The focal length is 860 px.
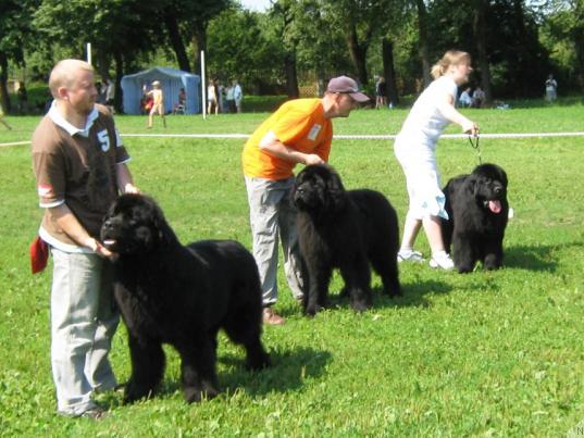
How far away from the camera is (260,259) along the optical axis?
302 inches

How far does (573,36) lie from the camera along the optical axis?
52.6 m

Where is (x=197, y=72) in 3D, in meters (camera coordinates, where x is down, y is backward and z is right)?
(-11.78, -69.08, -7.59)

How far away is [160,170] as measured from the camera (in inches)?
770

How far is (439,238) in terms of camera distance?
9744 mm

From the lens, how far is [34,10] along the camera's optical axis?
5078 centimetres

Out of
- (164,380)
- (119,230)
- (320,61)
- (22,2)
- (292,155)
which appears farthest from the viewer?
(320,61)

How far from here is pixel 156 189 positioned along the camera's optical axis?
17.1m

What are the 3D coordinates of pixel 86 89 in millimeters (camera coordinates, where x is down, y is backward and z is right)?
(-757, -5030, -1203)

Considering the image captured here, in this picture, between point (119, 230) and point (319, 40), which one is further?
point (319, 40)

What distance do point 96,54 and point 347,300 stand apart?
46.3 meters

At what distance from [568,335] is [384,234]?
229 centimetres

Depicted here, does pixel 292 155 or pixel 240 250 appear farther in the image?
pixel 292 155

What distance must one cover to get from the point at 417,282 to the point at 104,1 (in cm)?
4204

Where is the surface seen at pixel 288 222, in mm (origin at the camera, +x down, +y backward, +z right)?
(30, -7965, -30)

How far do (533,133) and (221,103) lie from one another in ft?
100

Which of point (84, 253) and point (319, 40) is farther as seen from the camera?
point (319, 40)

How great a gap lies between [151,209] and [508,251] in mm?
6615

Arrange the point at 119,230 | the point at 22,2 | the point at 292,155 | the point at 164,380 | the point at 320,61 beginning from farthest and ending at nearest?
the point at 320,61
the point at 22,2
the point at 292,155
the point at 164,380
the point at 119,230

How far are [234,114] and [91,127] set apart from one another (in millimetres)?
37835

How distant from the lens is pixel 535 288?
27.8ft

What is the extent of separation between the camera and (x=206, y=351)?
5403 millimetres

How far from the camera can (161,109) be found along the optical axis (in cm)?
3284
